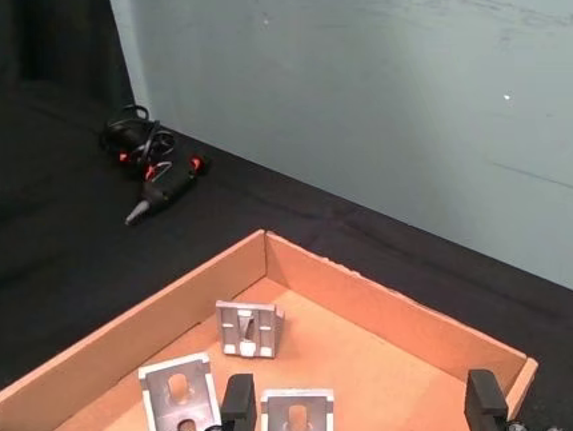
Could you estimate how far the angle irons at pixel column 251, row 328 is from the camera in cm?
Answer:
31.4 cm, roughly.
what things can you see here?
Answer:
there's an open cardboard box with metal brackets in it, a black tool with a cord, black cloth, a grey-blue panel and two dark gripper fingers.
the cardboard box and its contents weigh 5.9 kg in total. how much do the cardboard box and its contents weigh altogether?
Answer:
5.9 kg
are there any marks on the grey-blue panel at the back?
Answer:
yes, it has some faint dark scuffs and a few small pale specks.
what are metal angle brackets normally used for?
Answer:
they're used to join and support parts that meet at a corner.
